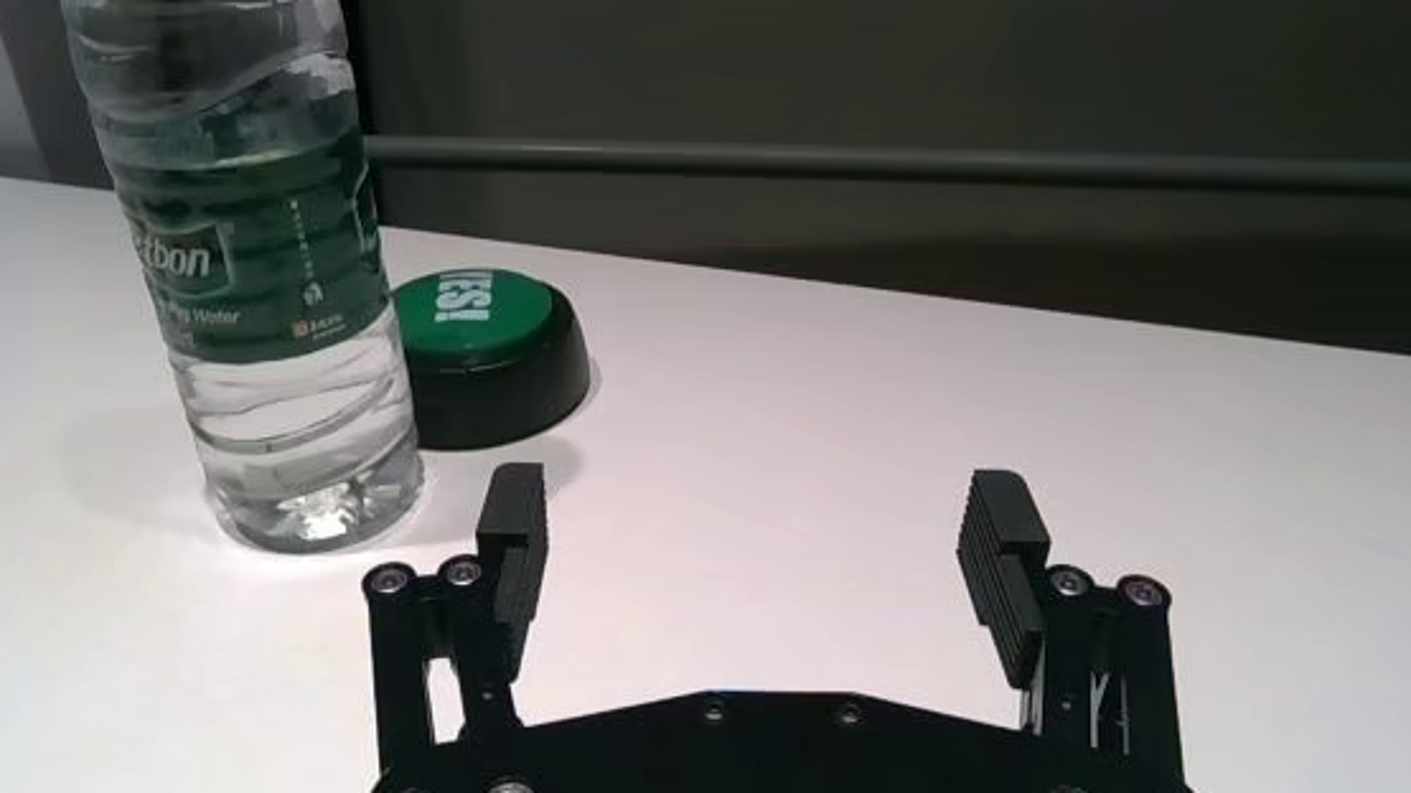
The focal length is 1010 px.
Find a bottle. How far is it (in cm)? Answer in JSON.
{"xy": [202, 3], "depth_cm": 22.1}
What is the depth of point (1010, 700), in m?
0.251
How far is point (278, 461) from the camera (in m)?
0.281
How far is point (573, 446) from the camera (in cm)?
34.9
